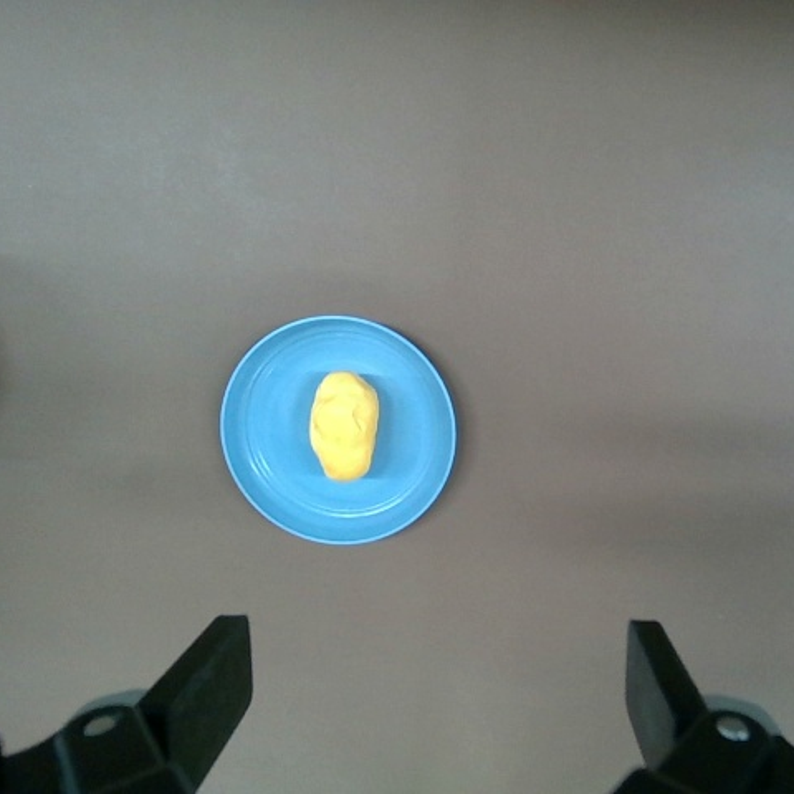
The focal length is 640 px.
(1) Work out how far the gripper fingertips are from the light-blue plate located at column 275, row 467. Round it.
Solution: Looks like 43 centimetres.
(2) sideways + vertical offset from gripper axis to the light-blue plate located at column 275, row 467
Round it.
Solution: Move the gripper 17 centimetres to the left and 4 centimetres down.
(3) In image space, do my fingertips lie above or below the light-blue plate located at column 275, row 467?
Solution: In the image, the fingertips are below the light-blue plate located at column 275, row 467.
